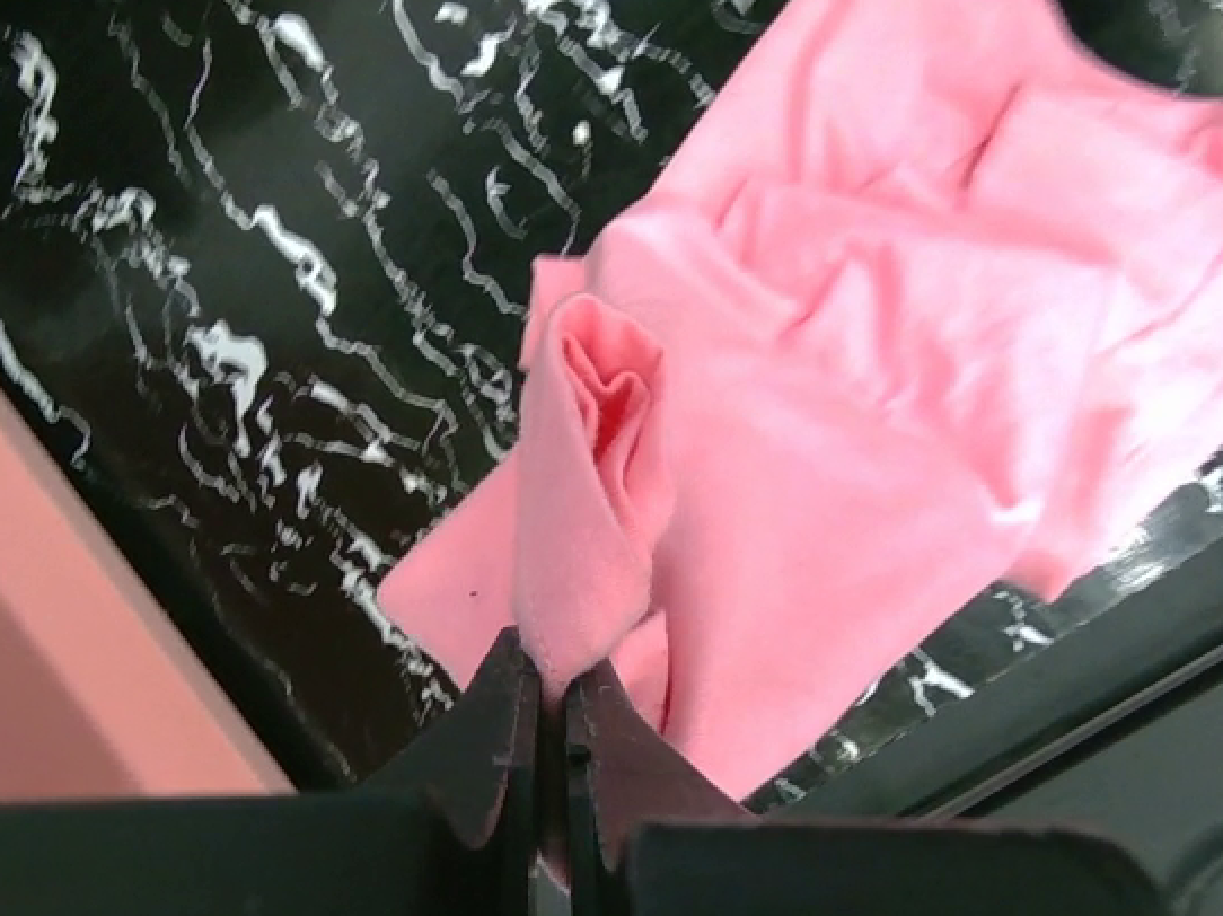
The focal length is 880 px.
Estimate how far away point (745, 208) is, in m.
0.305
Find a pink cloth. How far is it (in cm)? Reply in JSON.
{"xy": [944, 294], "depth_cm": 26.7}
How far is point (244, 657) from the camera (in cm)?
40.2
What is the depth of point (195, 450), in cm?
38.8
